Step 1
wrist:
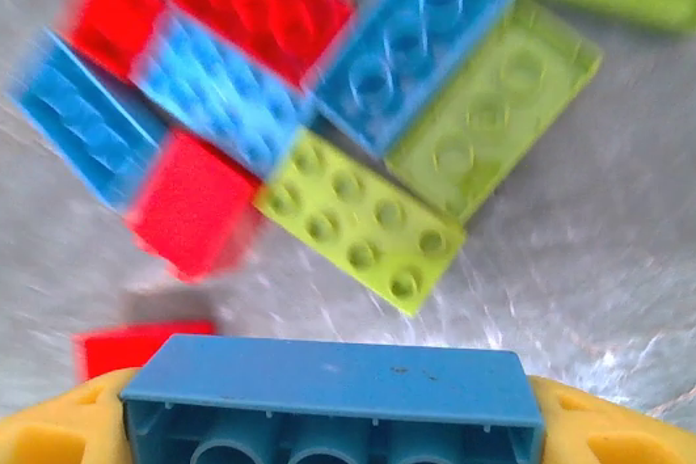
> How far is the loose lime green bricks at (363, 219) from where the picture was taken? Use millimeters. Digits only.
164
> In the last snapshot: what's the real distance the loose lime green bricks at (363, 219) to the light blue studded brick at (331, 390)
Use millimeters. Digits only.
96
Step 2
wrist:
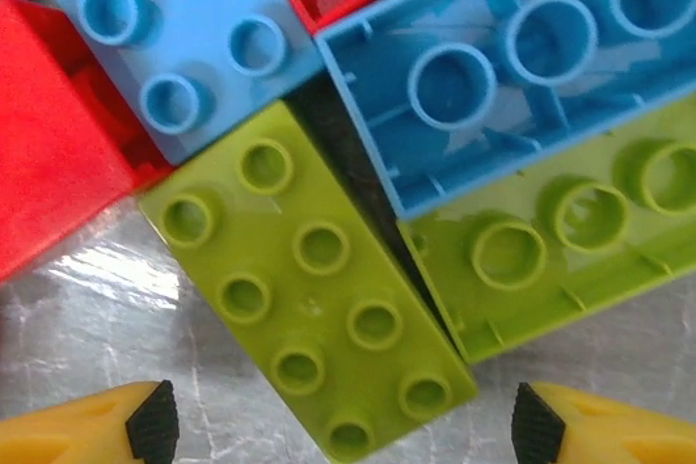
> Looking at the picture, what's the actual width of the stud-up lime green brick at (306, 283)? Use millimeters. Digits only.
31
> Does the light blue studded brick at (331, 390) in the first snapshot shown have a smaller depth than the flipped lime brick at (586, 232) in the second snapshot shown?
yes
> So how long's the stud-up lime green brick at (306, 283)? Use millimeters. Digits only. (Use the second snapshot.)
62
